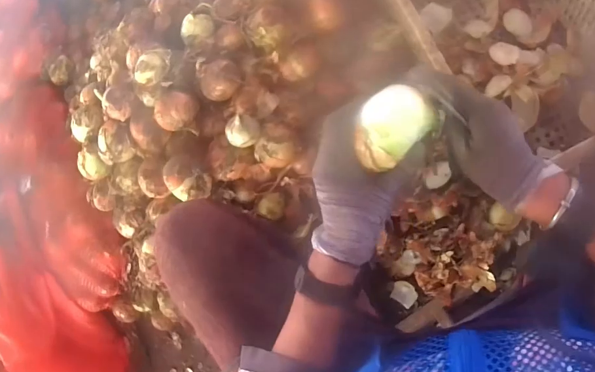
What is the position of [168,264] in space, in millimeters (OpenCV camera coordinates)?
(-145, 90, 431)

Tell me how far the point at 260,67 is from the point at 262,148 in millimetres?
163

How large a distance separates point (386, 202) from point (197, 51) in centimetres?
58.4

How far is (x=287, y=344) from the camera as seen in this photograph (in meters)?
0.37

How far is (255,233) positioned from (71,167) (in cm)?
64.8

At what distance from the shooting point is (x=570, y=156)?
0.42 m

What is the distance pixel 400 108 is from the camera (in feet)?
1.05

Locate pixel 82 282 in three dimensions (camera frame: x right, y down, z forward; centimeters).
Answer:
(-51.5, 24.3, 84.8)

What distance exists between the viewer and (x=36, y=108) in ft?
3.28

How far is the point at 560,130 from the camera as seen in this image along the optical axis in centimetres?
64.4

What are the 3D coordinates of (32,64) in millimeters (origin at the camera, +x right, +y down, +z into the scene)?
(-871, -347, 1050)

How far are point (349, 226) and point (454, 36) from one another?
56.8 centimetres

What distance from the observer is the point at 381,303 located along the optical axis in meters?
0.72

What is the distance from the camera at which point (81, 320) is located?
0.85m

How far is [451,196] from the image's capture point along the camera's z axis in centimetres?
68.3

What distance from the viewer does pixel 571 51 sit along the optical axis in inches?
24.32

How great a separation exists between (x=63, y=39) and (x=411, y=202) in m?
1.15

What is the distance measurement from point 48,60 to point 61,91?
0.12 meters
